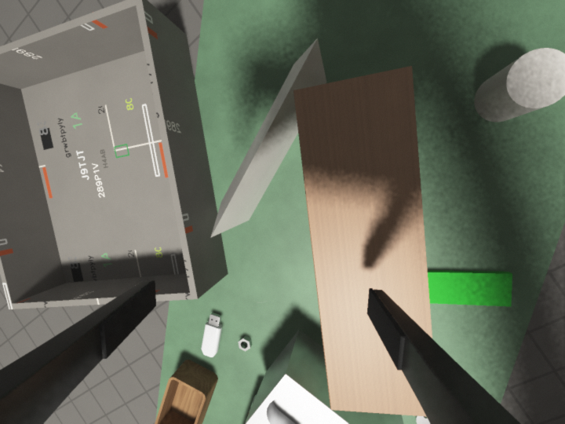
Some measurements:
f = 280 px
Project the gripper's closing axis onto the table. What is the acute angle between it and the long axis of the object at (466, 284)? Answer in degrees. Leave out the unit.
5
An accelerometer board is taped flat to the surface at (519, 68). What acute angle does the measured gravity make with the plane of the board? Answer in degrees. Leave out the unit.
90
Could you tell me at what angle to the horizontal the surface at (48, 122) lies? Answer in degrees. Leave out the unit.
0
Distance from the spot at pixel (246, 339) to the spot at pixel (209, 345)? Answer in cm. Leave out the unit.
4
